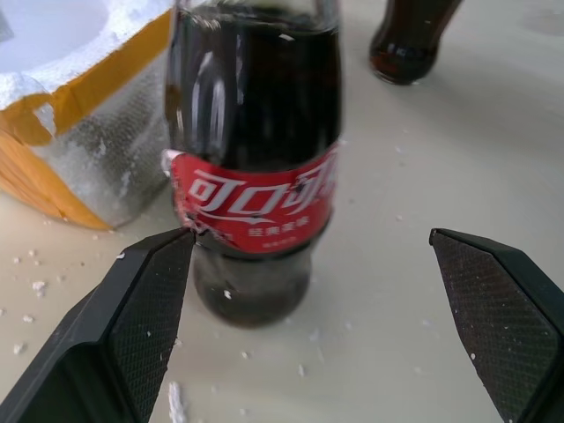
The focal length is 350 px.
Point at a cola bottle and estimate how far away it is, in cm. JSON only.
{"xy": [253, 107], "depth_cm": 8.3}
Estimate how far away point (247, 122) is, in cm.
8.4
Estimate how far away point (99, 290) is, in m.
0.066
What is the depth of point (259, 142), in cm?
8.6
